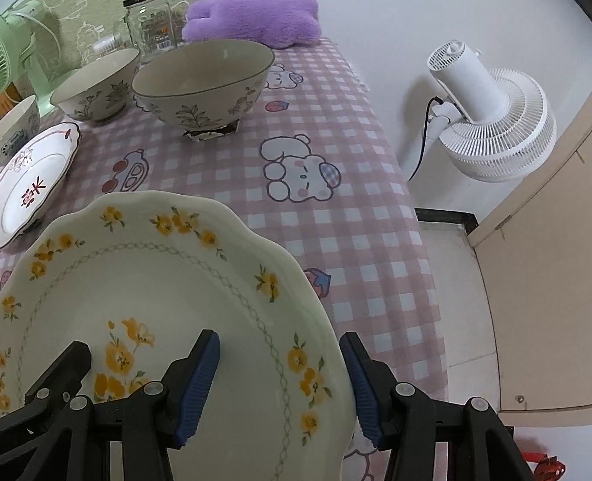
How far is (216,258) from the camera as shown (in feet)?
0.401

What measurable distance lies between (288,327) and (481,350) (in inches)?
46.10

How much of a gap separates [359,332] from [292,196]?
11.2 centimetres

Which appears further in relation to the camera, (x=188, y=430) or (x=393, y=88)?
(x=393, y=88)

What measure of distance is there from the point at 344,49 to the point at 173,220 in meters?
0.545

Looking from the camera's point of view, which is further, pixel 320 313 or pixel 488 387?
pixel 488 387

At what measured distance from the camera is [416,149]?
2.367ft

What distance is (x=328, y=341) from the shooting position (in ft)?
0.309

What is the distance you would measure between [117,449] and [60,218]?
0.137 m

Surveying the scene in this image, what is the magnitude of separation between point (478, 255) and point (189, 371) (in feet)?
4.323

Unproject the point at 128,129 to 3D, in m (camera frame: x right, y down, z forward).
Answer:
(-0.185, -0.132, 0.240)

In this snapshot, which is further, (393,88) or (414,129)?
(414,129)

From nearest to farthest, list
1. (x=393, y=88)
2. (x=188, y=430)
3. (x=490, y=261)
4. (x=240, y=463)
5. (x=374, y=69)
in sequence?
(x=188, y=430)
(x=240, y=463)
(x=374, y=69)
(x=393, y=88)
(x=490, y=261)

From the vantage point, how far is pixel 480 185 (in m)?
0.866

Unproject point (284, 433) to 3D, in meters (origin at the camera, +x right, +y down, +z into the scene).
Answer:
(-0.004, 0.082, 0.093)

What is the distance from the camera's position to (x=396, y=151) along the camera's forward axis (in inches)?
28.85

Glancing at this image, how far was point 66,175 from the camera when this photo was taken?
207 mm

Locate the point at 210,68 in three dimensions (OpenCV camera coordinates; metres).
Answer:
(-0.083, -0.179, 0.222)

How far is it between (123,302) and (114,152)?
0.189 metres

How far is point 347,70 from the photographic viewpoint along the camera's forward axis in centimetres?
32.8

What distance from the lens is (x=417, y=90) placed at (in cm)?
53.8

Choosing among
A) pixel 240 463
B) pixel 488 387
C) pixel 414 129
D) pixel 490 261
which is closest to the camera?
pixel 240 463

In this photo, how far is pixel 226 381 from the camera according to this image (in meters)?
0.109
